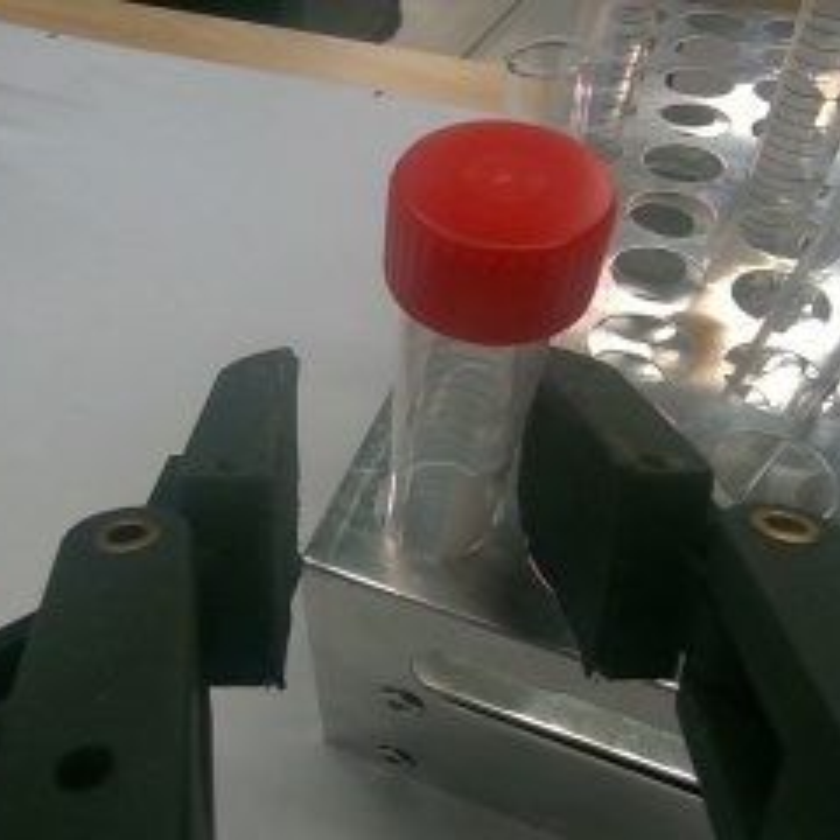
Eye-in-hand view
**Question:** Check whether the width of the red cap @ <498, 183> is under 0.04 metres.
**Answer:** Yes

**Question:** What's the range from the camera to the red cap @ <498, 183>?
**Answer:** About 67 millimetres from the camera.

